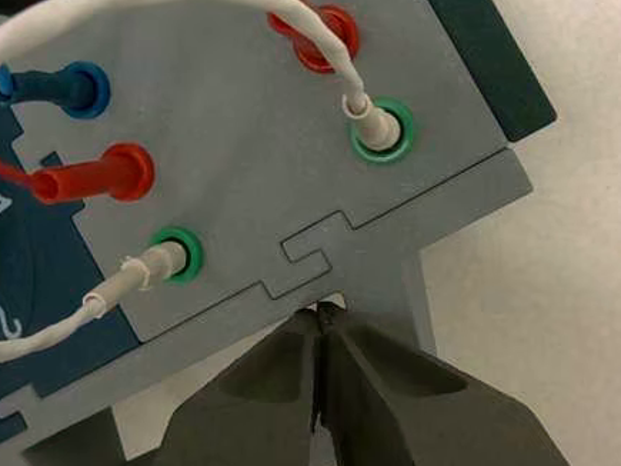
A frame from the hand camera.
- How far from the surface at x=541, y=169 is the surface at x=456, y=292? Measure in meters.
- ~0.049 meters
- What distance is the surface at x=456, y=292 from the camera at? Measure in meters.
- ~0.212 meters
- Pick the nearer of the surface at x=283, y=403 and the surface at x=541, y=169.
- the surface at x=283, y=403
